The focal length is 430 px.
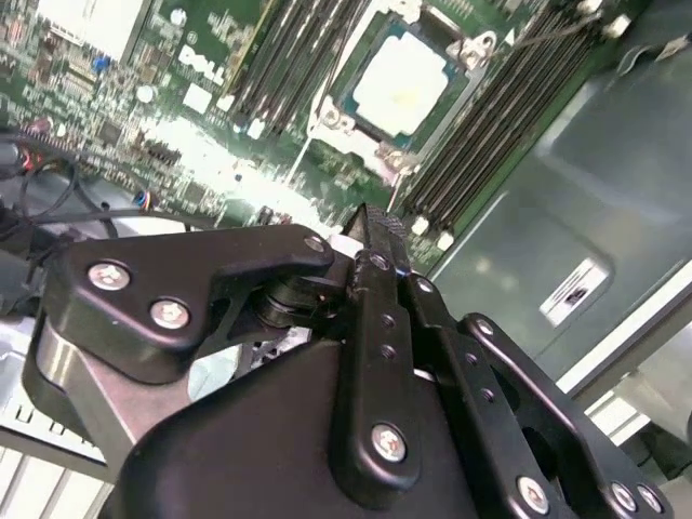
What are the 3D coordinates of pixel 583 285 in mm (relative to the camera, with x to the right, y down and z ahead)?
(104, 13, 184)

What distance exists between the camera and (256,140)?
0.861 feet

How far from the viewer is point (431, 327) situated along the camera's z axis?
0.109 metres

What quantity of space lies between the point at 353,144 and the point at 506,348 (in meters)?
0.176

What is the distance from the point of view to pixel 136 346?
6.7 centimetres

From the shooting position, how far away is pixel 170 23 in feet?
0.763

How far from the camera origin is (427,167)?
273 mm

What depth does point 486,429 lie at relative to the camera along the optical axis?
3.04 inches

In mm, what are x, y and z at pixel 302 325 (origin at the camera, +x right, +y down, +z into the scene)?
(-11, 19, 116)

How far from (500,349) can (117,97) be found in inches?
9.83

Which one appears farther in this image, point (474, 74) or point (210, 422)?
point (474, 74)

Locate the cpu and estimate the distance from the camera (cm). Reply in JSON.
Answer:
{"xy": [400, 80], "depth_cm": 24.2}

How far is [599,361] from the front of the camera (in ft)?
0.503

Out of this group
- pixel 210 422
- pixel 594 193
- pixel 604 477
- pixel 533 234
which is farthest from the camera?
pixel 533 234

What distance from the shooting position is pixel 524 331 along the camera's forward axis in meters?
0.201

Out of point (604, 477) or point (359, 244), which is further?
point (359, 244)

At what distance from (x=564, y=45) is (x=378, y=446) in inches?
10.33
